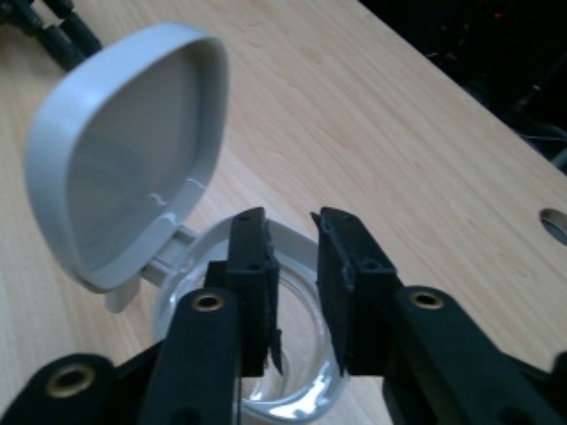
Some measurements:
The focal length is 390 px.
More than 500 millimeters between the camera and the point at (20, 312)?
no
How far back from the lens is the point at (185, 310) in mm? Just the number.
69
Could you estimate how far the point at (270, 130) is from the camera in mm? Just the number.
360
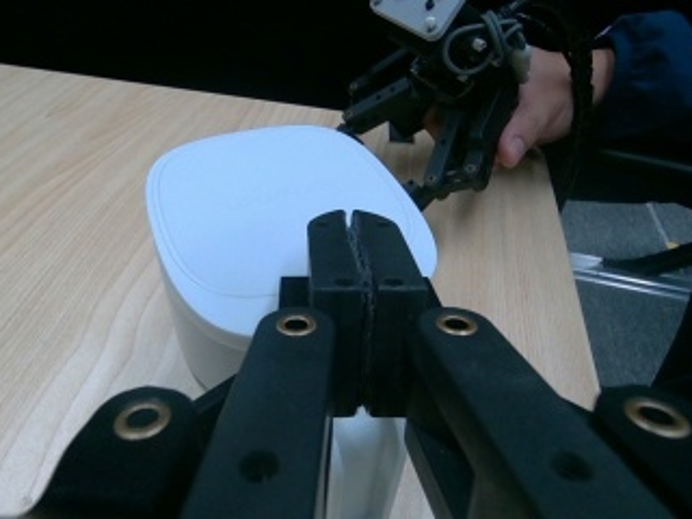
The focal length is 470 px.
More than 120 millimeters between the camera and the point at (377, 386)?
no
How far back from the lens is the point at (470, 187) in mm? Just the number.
282
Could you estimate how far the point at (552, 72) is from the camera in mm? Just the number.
303
